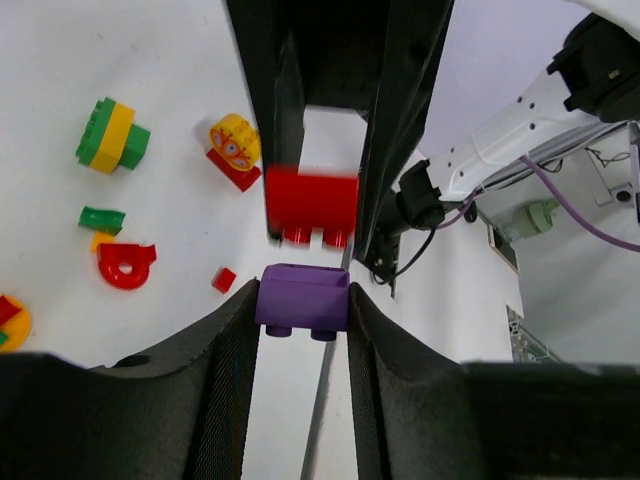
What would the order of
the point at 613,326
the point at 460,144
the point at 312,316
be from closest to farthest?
the point at 312,316
the point at 460,144
the point at 613,326

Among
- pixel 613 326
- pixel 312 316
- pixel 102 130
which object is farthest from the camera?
pixel 613 326

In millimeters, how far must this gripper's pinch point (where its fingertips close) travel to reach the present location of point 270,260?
335

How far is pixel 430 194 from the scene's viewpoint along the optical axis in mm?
542

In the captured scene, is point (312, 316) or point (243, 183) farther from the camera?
point (243, 183)

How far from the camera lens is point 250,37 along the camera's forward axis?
0.444 feet

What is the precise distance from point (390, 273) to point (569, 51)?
0.368 meters

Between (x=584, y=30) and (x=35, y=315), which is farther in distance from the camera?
(x=584, y=30)

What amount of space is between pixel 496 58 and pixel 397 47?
0.696 metres

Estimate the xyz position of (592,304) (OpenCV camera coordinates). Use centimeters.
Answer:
(91.9, 20.8, 129.9)

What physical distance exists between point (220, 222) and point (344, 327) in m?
0.345

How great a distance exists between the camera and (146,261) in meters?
0.358

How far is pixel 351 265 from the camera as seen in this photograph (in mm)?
579

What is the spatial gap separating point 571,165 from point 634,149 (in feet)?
0.835

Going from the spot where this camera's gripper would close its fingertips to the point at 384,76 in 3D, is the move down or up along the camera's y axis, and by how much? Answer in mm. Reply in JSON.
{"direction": "up", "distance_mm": 75}

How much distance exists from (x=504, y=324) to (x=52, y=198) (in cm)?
88.3

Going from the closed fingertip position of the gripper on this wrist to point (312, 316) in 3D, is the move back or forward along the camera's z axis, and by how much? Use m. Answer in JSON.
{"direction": "back", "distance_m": 0.018}

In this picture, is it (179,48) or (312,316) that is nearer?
(312,316)

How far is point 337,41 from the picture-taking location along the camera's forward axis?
0.159 meters

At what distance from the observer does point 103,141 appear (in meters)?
0.355

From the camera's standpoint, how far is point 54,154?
351 mm

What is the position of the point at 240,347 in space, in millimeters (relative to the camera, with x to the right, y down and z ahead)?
(-21, 29, 107)

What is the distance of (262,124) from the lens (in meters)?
0.149

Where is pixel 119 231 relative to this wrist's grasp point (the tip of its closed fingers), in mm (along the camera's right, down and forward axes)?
(-171, -27, 196)

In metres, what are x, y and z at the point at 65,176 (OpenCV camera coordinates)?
(-0.229, -0.060, 0.351)

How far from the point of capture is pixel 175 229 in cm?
40.8
